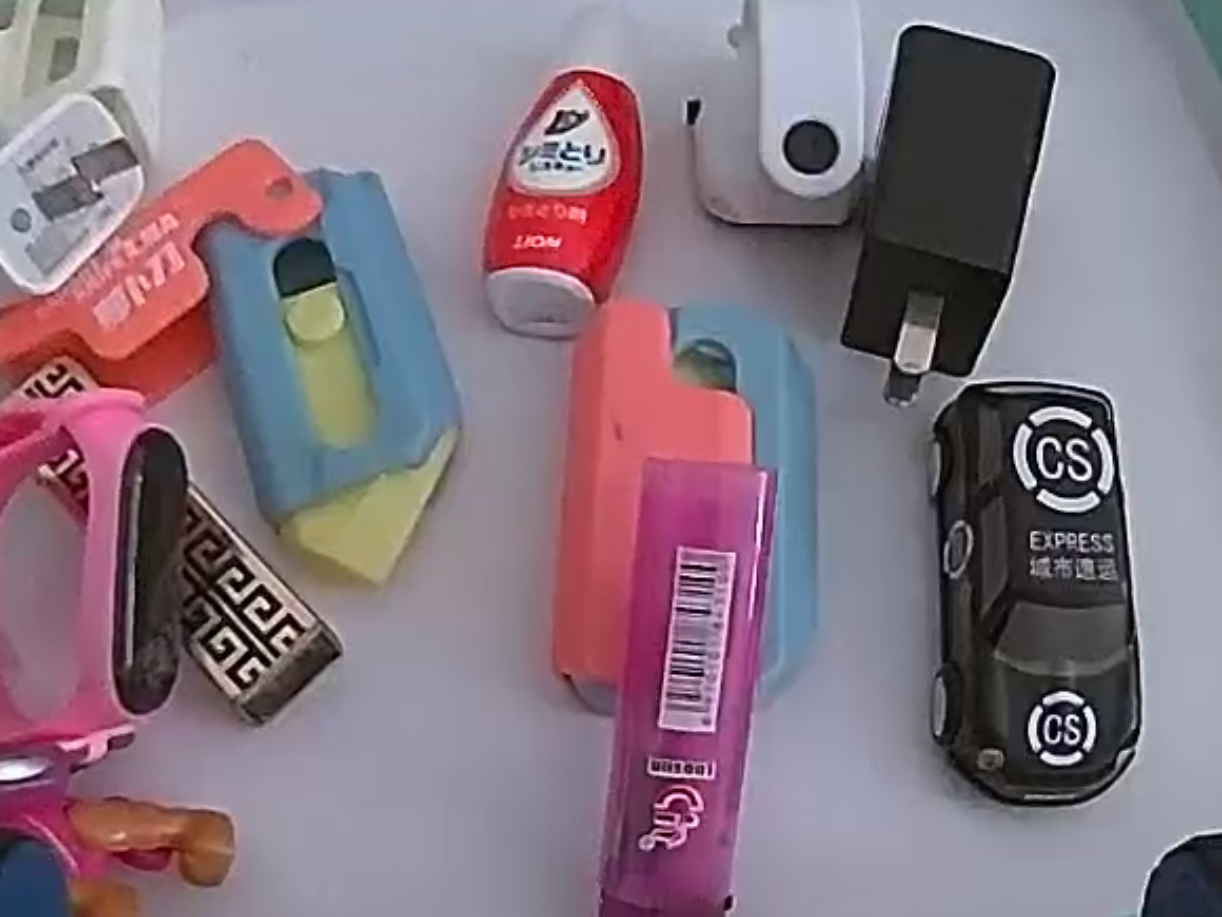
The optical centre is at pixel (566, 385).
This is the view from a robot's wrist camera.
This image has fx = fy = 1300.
(1) Find the black toy car in the camera frame (x right, y down, z forward) and report its coordinates in millimetres.
Solution: [68, 21, 194]
(2) Tell me the coordinates of the red bottle in the camera's frame of reference, where the axes are x right, y down, z forward, in millimetres.
Solution: [-7, -48, 238]
(3) What translation vector, in millimetres, points from the camera to the pink watch? Axes: x right, y down, z forward.
Solution: [-107, 22, 229]
(4) The camera defines the axes x right, y down, z forward. What's the position of the magenta lighter relative to it in millimetres?
Solution: [12, 38, 184]
